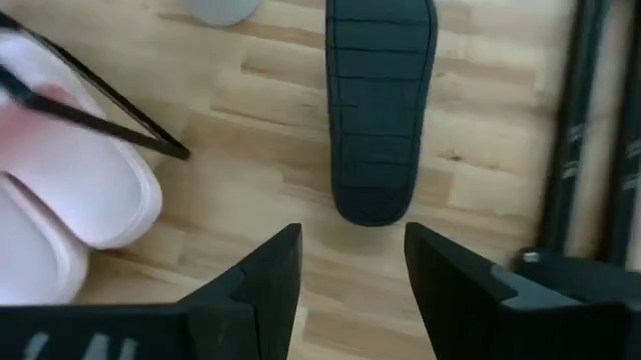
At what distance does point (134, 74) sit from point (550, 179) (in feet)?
1.509

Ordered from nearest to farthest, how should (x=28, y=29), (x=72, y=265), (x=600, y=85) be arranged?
(x=72, y=265) → (x=600, y=85) → (x=28, y=29)

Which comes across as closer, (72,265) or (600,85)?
(72,265)

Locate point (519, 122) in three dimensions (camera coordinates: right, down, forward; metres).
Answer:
(0.204, -0.062, 0.339)

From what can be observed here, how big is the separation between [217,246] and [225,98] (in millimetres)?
159

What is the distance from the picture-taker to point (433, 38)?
27.5 cm

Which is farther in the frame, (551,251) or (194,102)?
(194,102)

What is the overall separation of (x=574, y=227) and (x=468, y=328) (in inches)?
12.74

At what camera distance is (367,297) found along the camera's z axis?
0.326 m

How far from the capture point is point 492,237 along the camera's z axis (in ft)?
1.077

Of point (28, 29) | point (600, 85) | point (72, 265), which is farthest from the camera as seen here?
point (28, 29)

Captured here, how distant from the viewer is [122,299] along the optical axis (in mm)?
334

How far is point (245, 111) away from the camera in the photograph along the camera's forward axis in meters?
0.348

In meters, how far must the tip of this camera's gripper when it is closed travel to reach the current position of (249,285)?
0.052

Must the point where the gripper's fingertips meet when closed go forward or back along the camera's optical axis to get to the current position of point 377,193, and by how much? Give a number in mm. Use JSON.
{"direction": "forward", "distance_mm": 188}

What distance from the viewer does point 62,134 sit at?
0.269 meters

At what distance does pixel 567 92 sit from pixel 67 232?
1.654ft

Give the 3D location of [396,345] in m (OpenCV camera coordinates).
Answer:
(0.070, 0.165, 0.321)

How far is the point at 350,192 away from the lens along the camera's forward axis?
29.9 centimetres

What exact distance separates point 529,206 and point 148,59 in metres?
0.442

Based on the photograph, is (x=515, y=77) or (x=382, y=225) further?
(x=515, y=77)

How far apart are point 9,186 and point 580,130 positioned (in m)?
0.540

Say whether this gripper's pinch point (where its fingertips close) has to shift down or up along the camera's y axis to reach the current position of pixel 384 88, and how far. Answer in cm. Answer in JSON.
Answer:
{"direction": "up", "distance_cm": 9.9}

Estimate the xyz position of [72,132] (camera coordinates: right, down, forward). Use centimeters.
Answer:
(-21.3, -4.1, 26.8)

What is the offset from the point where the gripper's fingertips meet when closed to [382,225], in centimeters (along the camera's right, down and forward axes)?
(4.2, 2.4, 19.6)

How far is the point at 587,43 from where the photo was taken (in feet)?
1.082

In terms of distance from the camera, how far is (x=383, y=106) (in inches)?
11.10
